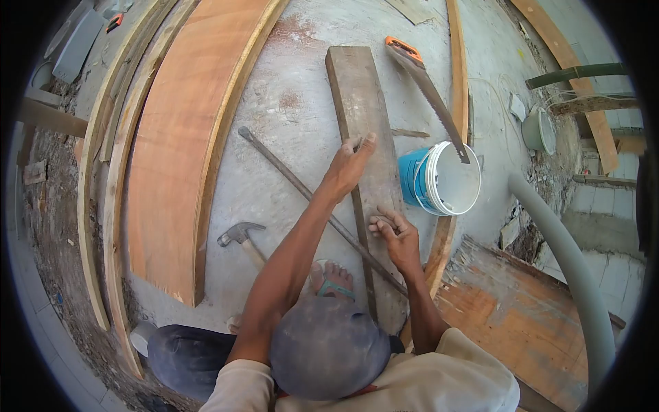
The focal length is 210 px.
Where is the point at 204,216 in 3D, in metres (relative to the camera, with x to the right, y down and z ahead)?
(-0.315, 0.028, 0.460)

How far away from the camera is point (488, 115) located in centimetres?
65.9

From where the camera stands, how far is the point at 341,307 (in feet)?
0.726

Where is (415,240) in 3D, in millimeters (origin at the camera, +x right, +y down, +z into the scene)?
(171, 71, 400)

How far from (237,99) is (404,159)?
46.5cm

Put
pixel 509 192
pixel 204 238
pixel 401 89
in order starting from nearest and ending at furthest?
pixel 204 238, pixel 401 89, pixel 509 192

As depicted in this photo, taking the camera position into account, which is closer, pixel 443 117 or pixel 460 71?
pixel 443 117

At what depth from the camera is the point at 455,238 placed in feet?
2.272

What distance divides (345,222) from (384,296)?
23.6 cm

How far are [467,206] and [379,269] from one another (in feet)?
0.915

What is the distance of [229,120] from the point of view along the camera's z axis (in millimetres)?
460

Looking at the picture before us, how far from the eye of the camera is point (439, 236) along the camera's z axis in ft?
1.860

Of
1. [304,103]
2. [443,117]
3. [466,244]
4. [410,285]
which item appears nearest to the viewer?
[410,285]

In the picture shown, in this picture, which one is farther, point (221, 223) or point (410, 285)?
point (221, 223)

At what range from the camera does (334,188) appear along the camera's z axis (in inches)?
13.42

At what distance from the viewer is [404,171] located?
0.521 m

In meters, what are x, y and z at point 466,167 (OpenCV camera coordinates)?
(0.368, -0.101, 0.484)

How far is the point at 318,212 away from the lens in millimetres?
327

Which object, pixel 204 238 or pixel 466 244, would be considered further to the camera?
pixel 466 244

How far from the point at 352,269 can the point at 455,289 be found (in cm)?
37.6

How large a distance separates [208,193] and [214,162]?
7.7 centimetres

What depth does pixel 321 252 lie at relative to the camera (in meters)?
0.575

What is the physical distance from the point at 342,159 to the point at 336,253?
0.990 ft
